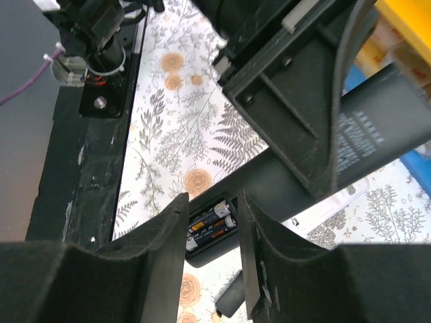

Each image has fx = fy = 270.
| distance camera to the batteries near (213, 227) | 17.9 centimetres. |
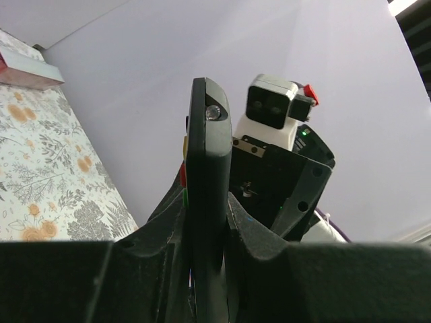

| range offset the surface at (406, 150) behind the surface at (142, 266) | 74.4 centimetres. |
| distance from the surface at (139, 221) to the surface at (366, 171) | 71.1 centimetres. |
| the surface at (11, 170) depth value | 41.4 centimetres. |
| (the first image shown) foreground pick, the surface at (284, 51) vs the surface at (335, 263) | The surface at (335, 263). |
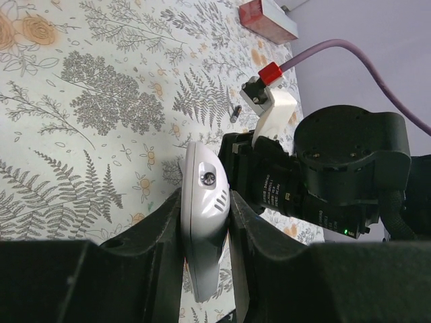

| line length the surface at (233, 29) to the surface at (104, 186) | 43.7 centimetres. |
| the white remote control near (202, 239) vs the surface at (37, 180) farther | The surface at (37, 180). |
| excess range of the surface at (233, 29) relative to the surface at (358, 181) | 36.3 centimetres. |
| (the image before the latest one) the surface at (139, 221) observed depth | 81.3 centimetres. |
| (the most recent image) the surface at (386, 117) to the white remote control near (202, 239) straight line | 14.5 centimetres. |
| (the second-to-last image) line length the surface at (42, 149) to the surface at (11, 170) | 11.2 centimetres. |
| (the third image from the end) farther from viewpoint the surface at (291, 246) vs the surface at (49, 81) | The surface at (49, 81). |
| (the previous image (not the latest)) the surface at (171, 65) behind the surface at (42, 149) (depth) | 27.0 centimetres. |
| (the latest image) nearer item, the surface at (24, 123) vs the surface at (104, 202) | The surface at (24, 123). |
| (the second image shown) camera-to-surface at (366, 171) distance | 79.4 centimetres. |
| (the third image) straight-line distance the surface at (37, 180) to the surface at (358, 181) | 25.4 centimetres. |
